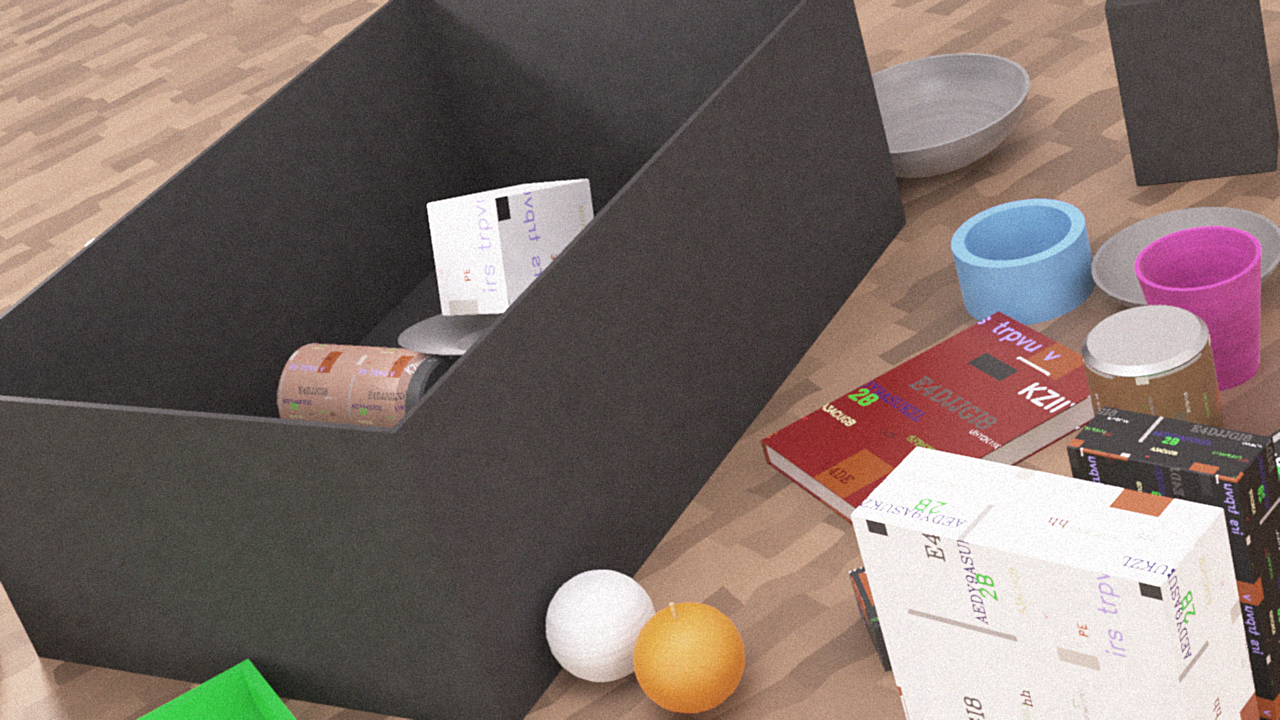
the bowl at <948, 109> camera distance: 1.9 m
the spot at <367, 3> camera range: 2.6 m
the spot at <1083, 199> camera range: 1.7 m
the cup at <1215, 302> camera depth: 1.4 m
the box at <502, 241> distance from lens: 1.7 m
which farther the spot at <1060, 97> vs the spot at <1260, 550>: the spot at <1060, 97>
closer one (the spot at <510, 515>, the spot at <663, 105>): the spot at <510, 515>
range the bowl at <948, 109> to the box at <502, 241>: 0.4 m
